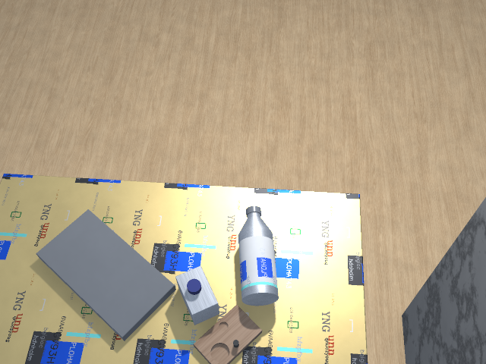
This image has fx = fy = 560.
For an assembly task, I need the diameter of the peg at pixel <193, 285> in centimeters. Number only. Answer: 2.5
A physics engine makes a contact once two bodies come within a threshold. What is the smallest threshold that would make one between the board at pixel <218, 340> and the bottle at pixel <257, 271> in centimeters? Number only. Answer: 1.1
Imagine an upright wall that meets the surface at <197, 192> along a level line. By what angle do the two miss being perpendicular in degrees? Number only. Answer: 0
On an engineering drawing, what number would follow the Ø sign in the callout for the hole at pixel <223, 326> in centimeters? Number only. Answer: 1.7
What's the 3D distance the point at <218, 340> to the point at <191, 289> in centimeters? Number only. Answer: 10.3
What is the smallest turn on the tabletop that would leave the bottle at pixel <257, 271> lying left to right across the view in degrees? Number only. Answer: 87
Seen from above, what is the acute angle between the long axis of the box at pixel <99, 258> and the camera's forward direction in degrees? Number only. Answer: 48
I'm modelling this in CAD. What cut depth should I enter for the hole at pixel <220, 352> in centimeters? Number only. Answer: 0.6
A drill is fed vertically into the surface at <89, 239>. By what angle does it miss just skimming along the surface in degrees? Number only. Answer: 90
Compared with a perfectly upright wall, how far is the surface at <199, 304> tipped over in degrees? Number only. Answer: 90
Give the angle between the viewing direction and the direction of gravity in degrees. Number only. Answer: 32
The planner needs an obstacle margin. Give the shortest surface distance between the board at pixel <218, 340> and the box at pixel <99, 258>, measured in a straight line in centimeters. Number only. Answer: 10.0
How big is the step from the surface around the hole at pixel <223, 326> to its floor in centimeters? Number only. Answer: 0.3
